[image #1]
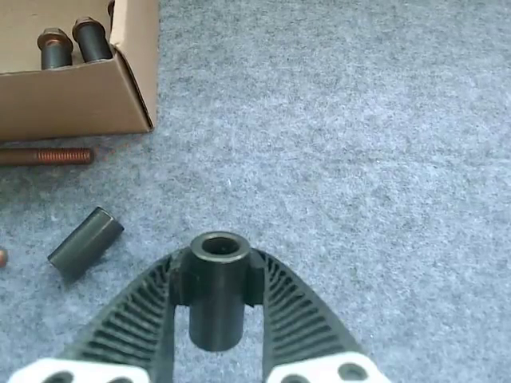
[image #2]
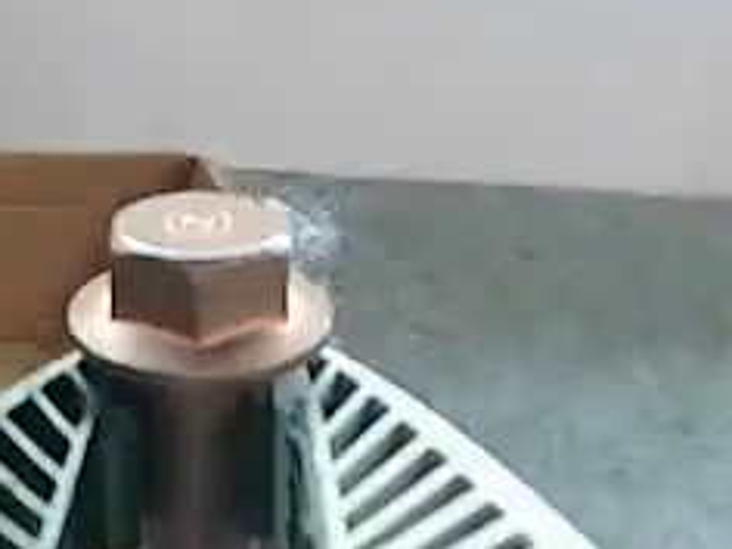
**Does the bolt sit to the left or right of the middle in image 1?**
Left

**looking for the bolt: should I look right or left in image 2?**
Left

